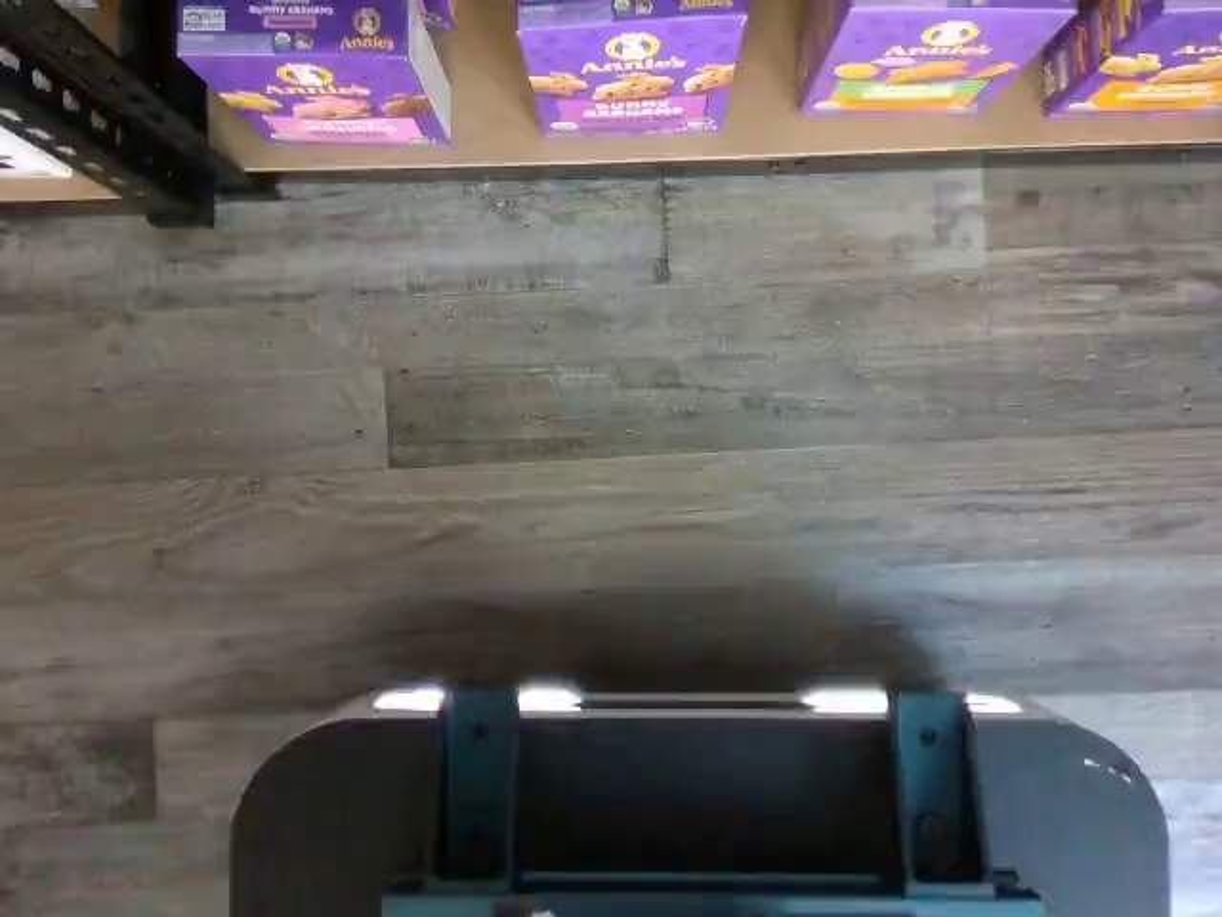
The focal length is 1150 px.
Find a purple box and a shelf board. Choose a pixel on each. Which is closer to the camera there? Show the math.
Purple box: pixel (613, 65), depth ≈ 74.8 cm
Shelf board: pixel (499, 134), depth ≈ 89.3 cm
Compare the depths: 74.8 < 89.3
Closer to the camera: purple box
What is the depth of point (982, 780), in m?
0.629
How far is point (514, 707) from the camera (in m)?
0.625
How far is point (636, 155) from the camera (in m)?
0.895
